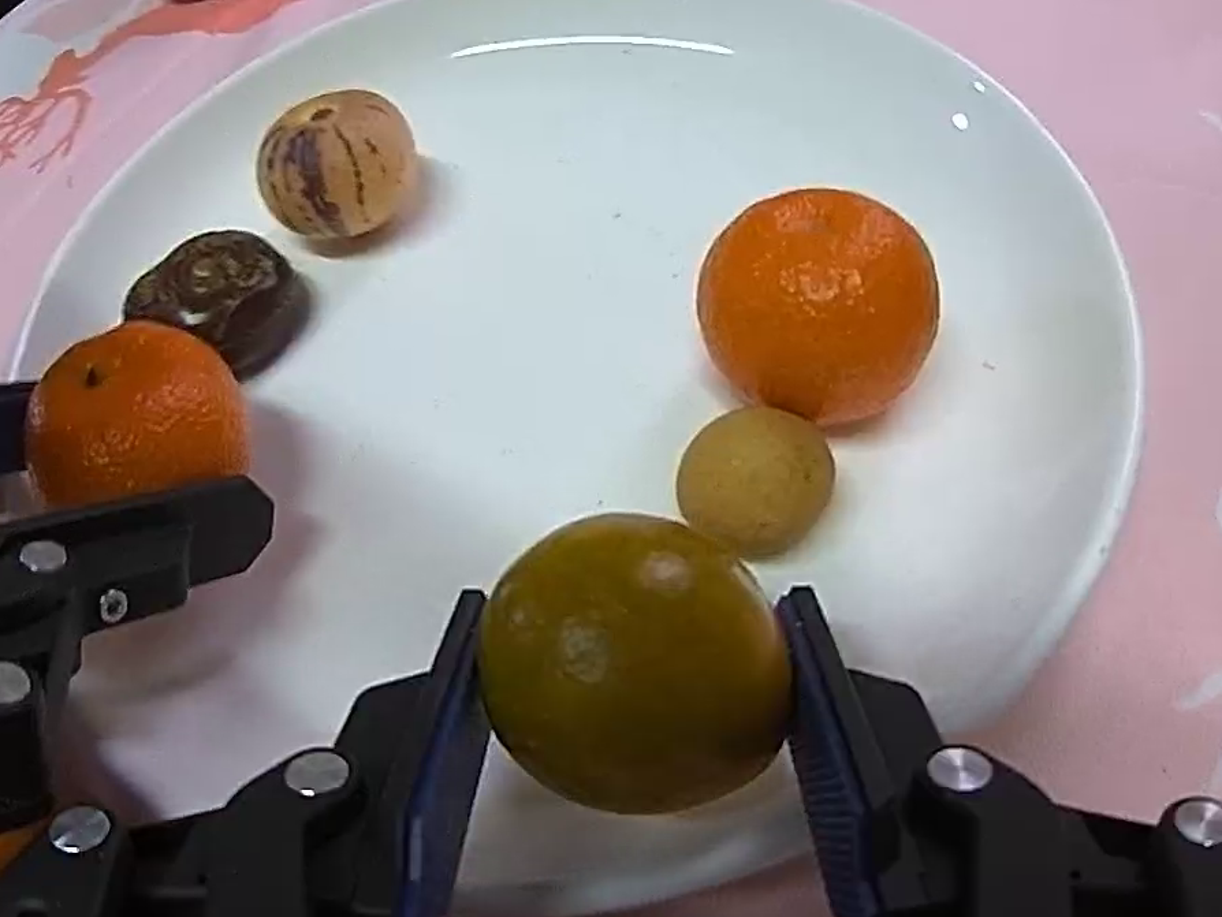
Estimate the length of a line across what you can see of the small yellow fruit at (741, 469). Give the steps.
Physical span ≈ 2.5 cm
Opposite edges: (691, 442), (820, 513)
Span in pixels = √((820 − 691)² + (513 − 442)²) = 147 px
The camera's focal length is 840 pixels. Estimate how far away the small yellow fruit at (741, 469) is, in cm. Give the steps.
Distance = focal length × physical span ÷ span in pixels = 840 × 2.5 ÷ 147 = 14.3 cm
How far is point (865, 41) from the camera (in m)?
0.212
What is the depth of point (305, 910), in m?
0.056
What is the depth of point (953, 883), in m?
0.064
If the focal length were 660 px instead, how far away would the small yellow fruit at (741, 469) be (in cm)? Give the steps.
Distance = focal length × physical span ÷ span in pixels = 660 × 2.5 ÷ 147 = 11.2 cm
